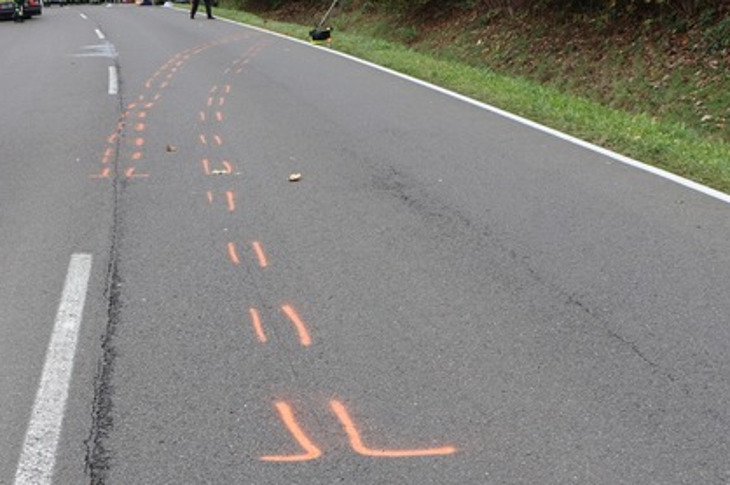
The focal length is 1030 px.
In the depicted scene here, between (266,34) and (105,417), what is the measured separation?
2570cm

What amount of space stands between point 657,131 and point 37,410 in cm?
908

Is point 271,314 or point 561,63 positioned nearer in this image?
point 271,314

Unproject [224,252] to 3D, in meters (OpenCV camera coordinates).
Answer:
(-0.97, 0.07, 7.05)

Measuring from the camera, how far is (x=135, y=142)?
1136 centimetres

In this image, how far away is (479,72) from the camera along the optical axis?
18412 mm

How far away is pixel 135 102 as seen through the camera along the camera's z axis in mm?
14677

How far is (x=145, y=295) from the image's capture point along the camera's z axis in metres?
6.12

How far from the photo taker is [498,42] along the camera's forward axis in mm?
22741

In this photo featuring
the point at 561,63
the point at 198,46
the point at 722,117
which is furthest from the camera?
the point at 198,46

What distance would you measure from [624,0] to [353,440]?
55.0 ft

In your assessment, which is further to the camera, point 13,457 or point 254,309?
point 254,309

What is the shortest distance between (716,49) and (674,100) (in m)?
1.42

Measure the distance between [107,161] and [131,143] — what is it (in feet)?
3.39

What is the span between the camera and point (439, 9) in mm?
28359

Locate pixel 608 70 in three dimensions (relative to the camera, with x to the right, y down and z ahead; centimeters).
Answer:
(414, -295, 1811)

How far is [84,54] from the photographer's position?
75.3 feet

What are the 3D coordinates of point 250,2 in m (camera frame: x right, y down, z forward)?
(-5.26, -11.04, 47.09)

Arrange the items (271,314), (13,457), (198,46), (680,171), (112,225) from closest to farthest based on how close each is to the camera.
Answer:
(13,457) < (271,314) < (112,225) < (680,171) < (198,46)

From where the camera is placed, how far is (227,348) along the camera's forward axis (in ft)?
17.5

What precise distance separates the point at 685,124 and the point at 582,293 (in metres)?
9.03

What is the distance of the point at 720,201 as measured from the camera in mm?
8652

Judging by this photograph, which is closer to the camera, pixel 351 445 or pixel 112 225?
pixel 351 445
